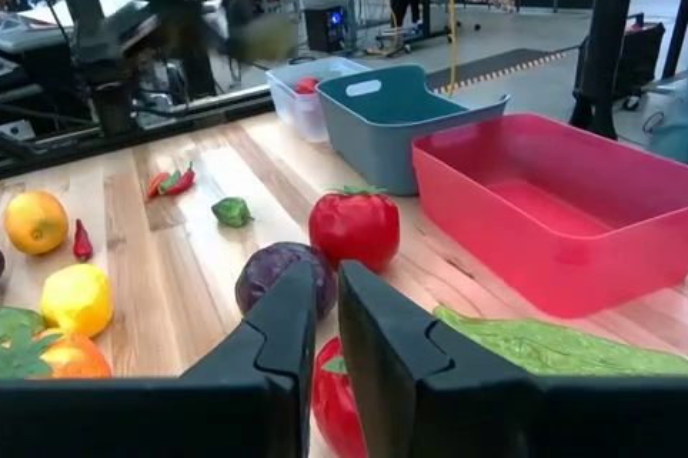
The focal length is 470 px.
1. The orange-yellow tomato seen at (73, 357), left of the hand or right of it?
Left, that's it.
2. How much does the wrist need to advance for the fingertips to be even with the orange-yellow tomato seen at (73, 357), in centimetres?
Something like 10.4 cm.
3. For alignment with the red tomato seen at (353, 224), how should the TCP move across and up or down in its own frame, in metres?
You'd move 0.038 m right and 0.072 m down.
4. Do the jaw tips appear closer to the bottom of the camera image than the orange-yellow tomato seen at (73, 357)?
No.
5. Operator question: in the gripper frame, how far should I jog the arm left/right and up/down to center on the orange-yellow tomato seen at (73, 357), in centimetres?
Move 12.1 cm left and 10.6 cm down.
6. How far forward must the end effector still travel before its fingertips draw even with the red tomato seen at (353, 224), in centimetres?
20.2 cm.
